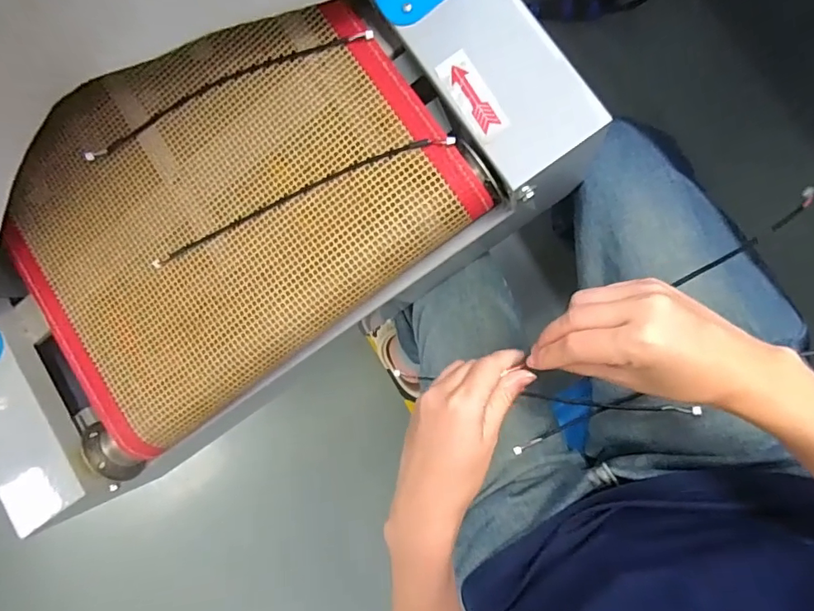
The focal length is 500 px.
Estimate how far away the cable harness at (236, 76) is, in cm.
43.4
